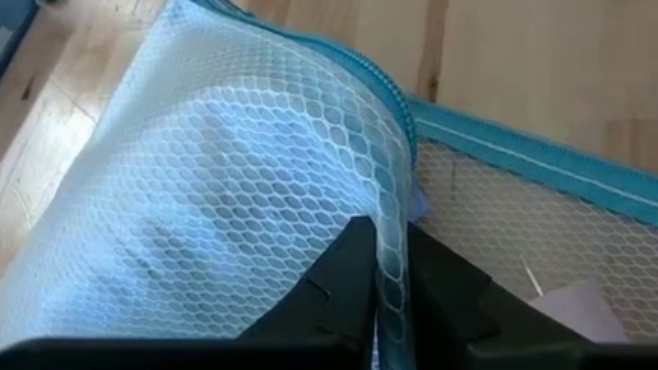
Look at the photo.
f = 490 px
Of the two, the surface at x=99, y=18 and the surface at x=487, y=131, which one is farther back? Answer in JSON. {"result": "surface at x=99, y=18"}
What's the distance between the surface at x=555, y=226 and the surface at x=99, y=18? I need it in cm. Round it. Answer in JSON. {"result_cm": 33}
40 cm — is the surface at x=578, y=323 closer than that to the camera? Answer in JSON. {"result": true}
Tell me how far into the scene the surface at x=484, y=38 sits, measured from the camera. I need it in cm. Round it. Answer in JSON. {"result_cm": 21}
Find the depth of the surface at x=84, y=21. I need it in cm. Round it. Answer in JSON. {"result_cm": 35}
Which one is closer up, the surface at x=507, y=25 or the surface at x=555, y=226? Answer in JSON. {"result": "surface at x=555, y=226"}
